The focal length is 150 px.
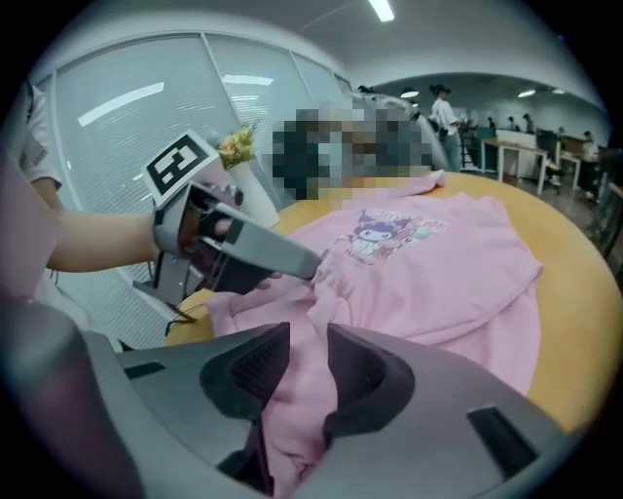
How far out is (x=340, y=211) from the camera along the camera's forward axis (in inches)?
12.91

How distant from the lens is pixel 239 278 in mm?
142

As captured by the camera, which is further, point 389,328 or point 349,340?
point 389,328

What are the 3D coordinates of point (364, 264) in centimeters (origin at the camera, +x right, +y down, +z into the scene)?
(7.8, 1.8, 19.6)

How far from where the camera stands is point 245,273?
5.51 inches

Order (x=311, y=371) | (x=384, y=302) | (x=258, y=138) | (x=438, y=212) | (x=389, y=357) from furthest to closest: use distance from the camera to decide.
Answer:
(x=258, y=138) → (x=438, y=212) → (x=384, y=302) → (x=311, y=371) → (x=389, y=357)

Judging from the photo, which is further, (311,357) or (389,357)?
(311,357)

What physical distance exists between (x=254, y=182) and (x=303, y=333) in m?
0.468

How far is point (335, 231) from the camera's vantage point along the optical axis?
283 millimetres

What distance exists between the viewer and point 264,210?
1.581ft

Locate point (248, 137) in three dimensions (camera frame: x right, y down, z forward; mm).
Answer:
(-177, -340, 356)

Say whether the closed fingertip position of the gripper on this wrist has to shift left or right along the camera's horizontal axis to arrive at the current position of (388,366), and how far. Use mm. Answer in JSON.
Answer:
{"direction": "right", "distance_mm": 41}

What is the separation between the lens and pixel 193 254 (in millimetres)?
108

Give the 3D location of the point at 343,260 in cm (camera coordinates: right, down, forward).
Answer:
(5.2, 1.3, 21.4)

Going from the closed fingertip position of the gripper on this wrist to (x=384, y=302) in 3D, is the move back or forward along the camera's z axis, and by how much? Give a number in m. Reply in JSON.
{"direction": "forward", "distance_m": 0.037}

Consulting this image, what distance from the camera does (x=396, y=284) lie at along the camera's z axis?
153mm

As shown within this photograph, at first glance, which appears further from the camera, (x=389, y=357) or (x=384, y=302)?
(x=384, y=302)

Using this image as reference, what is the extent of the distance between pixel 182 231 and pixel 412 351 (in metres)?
0.157

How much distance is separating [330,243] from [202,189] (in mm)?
207

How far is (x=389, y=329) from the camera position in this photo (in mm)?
118

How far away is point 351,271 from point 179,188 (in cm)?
20.4

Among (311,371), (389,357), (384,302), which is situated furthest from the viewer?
(384,302)

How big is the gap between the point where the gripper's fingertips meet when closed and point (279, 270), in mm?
43

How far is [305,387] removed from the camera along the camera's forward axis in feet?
0.339

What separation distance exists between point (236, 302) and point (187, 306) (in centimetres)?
20.7

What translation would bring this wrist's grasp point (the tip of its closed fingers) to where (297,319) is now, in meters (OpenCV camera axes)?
(-0.006, 0.026, 0.057)

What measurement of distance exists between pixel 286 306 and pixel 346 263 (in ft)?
0.334
